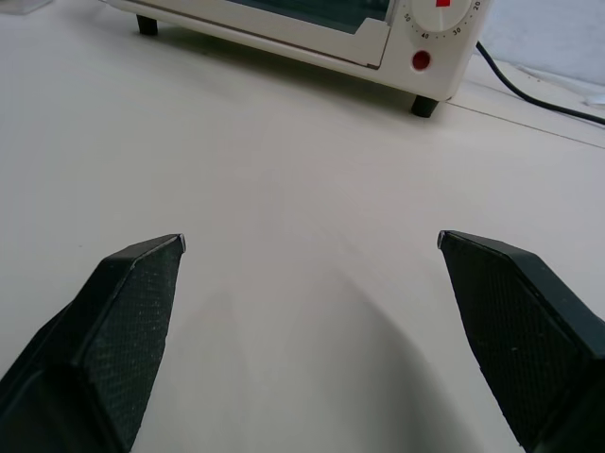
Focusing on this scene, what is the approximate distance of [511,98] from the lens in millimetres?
379

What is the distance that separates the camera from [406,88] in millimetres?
279

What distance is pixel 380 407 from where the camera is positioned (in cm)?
10.0

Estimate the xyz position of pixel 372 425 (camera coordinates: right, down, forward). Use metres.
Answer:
(0.020, 0.052, 0.096)

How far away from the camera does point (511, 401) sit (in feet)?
0.23

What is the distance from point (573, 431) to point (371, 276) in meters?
0.08

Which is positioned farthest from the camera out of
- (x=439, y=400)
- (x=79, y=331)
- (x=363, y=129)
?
(x=363, y=129)

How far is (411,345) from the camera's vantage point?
0.12 m

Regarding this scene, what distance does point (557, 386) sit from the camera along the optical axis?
60 millimetres

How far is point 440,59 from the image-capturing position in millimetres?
260

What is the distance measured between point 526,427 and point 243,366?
0.224 feet

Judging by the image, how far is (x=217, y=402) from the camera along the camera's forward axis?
96 millimetres

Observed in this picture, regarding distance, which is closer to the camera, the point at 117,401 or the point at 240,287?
the point at 117,401

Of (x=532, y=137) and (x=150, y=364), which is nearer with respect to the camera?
(x=150, y=364)

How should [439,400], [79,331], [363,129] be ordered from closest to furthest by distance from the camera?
1. [79,331]
2. [439,400]
3. [363,129]

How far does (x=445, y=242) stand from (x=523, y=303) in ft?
0.12

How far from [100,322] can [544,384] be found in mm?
75

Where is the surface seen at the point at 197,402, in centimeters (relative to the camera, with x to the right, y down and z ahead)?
(-2.6, 4.5, 9.5)

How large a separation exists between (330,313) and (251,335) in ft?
0.09

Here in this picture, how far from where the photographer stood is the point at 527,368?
0.217ft

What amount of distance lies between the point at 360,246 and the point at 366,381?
6.0 centimetres

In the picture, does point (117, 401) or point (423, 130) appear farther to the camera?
point (423, 130)

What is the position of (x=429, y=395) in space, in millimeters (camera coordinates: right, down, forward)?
(37, 48, 103)
